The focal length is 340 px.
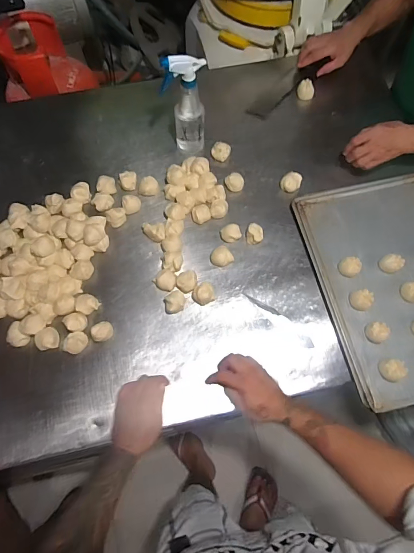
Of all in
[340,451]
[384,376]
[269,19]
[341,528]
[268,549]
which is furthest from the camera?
[341,528]

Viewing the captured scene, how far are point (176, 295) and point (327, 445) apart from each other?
36.6 cm

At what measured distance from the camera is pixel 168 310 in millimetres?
695

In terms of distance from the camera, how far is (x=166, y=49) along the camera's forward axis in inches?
68.17

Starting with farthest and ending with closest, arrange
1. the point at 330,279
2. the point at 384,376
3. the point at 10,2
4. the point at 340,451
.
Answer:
the point at 10,2
the point at 330,279
the point at 384,376
the point at 340,451

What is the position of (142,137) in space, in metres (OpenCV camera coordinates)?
(-0.162, -0.352, 0.850)

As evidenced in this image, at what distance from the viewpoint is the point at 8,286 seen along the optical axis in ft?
2.287

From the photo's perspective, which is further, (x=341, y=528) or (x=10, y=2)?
(x=341, y=528)

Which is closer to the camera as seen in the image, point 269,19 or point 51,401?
point 51,401

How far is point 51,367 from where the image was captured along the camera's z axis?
0.688 metres

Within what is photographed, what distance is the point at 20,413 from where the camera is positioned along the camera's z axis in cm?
66.8

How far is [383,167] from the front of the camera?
2.704 ft

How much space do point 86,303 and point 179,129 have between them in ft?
1.430

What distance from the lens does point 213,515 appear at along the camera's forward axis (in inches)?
30.79

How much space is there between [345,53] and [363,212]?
1.382 feet

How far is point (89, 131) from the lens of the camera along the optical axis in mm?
863

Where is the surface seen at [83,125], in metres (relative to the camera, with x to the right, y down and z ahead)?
(-0.321, -0.395, 0.877)

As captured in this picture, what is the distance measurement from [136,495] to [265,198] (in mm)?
1196

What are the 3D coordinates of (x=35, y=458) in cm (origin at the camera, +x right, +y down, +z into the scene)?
(-31.0, 32.6, 63.3)

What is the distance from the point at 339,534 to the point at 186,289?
1156 millimetres

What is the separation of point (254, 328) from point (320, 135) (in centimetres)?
54.3

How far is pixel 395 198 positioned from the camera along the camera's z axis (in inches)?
30.68
